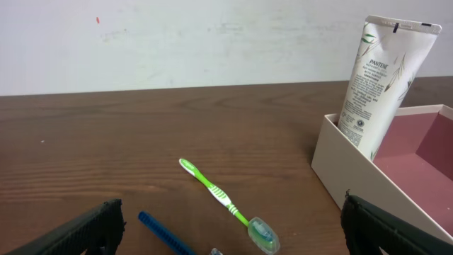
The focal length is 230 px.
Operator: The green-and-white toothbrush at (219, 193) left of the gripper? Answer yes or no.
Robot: Yes.
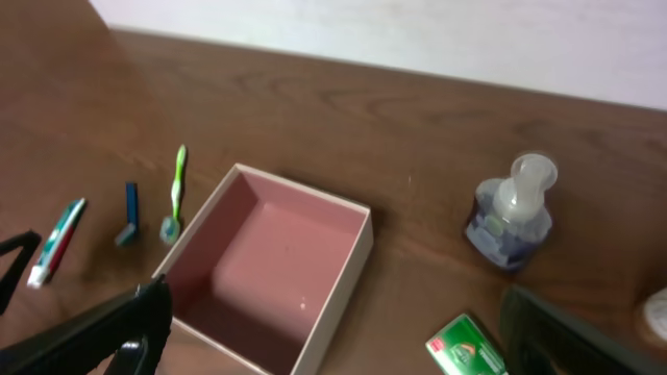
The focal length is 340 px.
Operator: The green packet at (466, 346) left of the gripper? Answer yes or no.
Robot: No.
